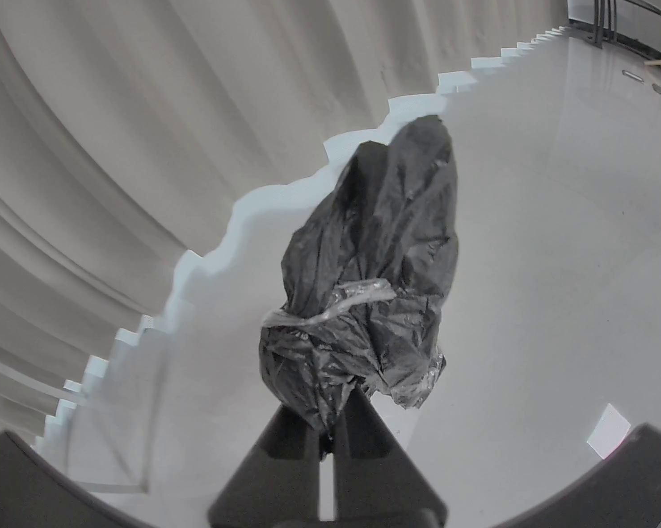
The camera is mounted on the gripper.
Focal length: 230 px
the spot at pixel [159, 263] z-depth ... 37.9 cm
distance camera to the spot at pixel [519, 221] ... 26.0 cm
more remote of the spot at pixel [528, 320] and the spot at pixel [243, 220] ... the spot at pixel [243, 220]
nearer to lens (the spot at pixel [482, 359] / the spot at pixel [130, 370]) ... the spot at pixel [482, 359]
